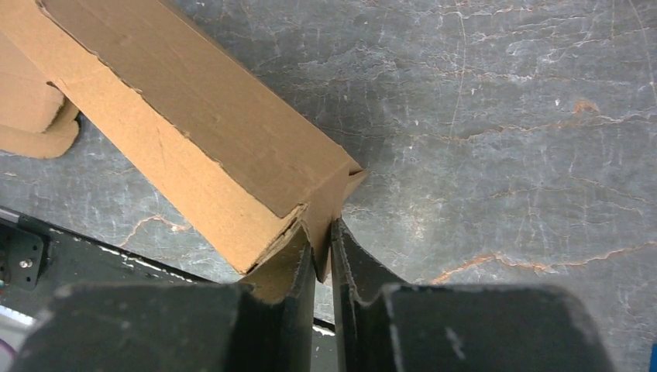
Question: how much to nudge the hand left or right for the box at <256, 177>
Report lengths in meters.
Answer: left: 0.028

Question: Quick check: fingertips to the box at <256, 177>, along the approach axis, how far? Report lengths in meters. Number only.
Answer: 0.012

